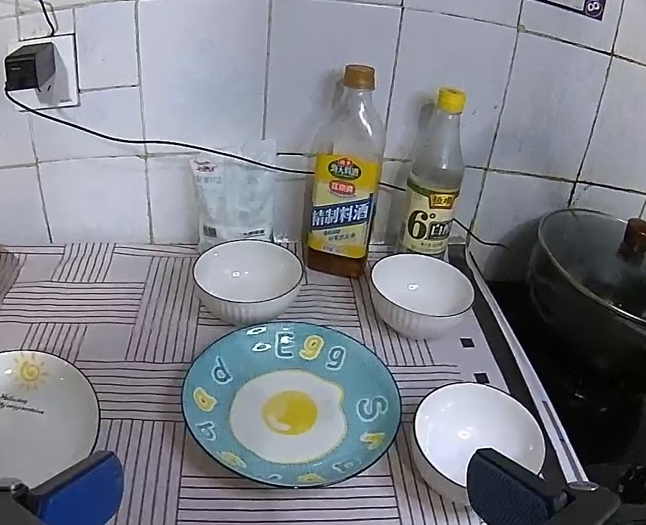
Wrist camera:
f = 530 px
The z-distance from the camera to the spot at (359, 183) is 59.2 cm.
The spot at (100, 279) sits 62.7 cm from the camera.
The spot at (228, 514) appears at a camera distance of 38.6 cm.
